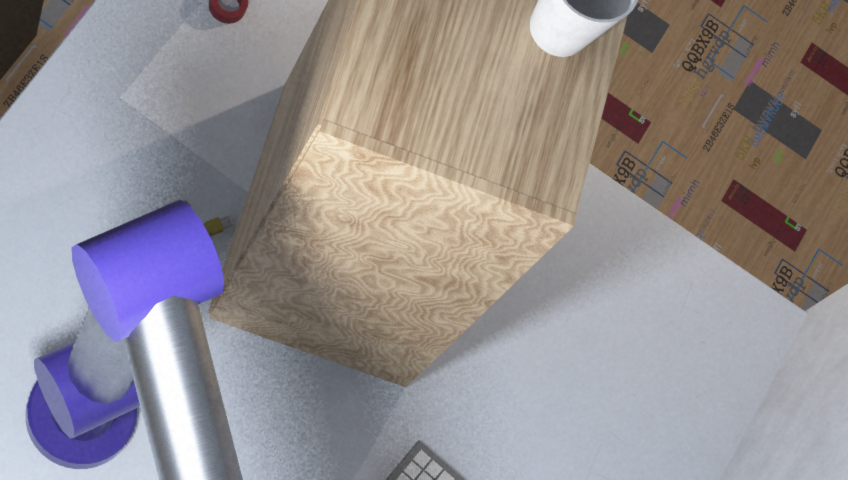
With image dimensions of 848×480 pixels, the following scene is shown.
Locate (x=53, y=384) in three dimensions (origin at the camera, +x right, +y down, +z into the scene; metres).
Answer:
(-0.395, 0.154, 2.048)

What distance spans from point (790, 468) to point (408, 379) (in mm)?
471

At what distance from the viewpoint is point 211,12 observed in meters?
2.470

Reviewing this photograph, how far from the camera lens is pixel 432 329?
2.175 m

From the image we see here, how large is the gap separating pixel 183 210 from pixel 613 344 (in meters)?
0.891

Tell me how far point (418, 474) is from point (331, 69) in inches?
26.02

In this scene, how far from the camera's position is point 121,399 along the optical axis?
6.782 feet

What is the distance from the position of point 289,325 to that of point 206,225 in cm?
17.8

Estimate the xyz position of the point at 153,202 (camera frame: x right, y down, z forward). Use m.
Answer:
(-0.334, -0.046, 2.369)

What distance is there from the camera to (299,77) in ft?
7.358

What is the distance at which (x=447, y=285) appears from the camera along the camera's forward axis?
2045mm

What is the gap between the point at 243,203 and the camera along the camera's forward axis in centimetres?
240.1

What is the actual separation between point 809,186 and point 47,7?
1387 mm

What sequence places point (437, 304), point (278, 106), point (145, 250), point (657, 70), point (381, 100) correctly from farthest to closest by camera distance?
point (657, 70)
point (278, 106)
point (437, 304)
point (381, 100)
point (145, 250)

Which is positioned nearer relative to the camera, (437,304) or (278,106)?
(437,304)

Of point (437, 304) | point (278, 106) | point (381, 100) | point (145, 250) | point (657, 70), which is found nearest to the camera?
point (145, 250)

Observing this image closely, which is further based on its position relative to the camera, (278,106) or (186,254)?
(278,106)

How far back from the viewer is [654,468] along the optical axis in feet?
7.995

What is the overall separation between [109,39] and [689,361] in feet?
2.794

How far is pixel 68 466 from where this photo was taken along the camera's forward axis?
2224mm

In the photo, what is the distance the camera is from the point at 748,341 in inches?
99.71

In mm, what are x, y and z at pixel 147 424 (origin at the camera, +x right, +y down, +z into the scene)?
(-248, 165, 1723)
